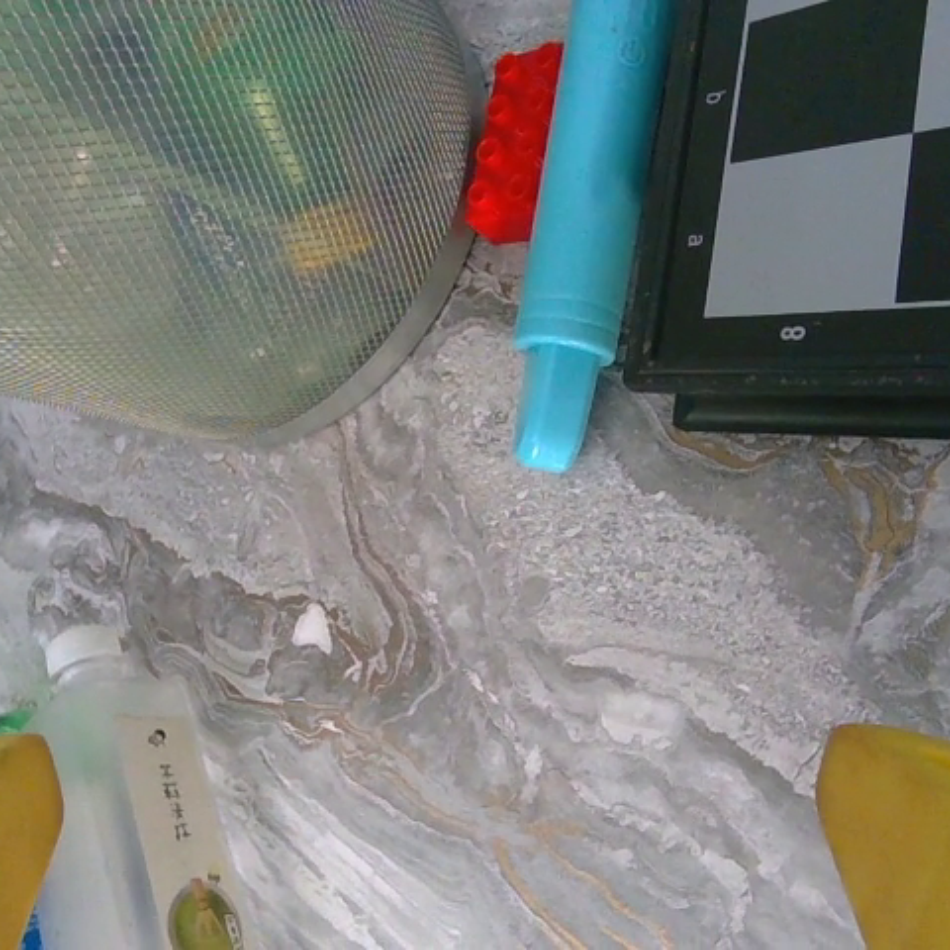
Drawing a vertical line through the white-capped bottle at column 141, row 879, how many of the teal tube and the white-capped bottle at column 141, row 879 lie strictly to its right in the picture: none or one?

One

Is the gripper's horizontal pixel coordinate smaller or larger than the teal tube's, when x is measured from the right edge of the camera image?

Larger

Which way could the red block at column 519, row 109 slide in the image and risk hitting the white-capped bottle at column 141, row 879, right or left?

Left

